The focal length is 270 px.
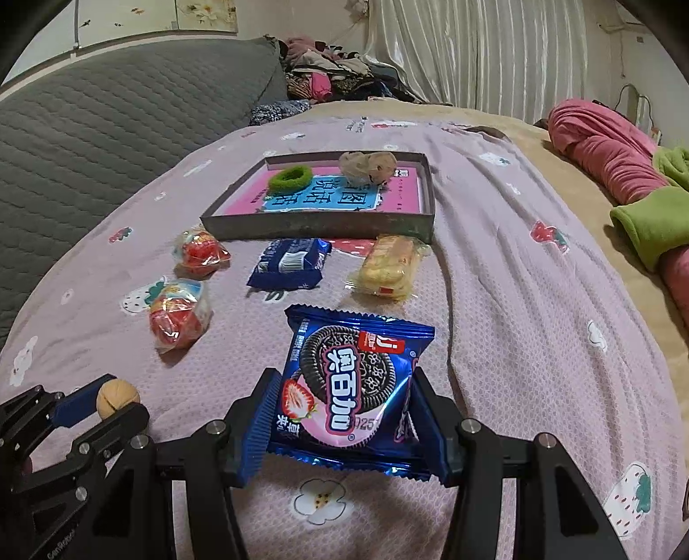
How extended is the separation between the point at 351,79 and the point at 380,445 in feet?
6.823

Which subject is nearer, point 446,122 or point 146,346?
point 146,346

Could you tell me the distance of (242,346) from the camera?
19.4 cm

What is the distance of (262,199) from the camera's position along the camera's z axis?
1.335 feet

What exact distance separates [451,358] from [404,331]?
0.260 ft

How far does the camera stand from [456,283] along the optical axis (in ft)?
0.736

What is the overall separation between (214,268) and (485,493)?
0.293 meters

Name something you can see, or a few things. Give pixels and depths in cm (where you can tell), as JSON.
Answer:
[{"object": "green hair tie", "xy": [290, 177]}, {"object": "yellow biscuit pack", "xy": [389, 268], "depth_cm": 20.4}, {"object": "blue Oreo packet", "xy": [352, 383], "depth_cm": 9.7}, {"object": "shallow grey box", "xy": [320, 223], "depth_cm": 30.5}, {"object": "grey headboard", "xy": [103, 126]}, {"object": "crumpled clear bag", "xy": [368, 166]}]

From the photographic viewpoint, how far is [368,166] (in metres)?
0.371

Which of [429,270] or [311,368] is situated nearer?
[311,368]

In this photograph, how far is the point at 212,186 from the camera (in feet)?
1.575

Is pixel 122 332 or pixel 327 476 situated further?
pixel 122 332

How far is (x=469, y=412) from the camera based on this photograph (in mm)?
142

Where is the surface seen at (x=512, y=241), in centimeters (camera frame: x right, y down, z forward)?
(19.2, -4.8, 26.8)

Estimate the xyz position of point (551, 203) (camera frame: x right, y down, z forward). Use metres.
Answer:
(0.343, -0.136, 0.346)

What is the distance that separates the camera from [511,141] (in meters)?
0.576

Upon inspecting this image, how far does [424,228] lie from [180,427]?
0.290m

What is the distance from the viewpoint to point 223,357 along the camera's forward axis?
187mm
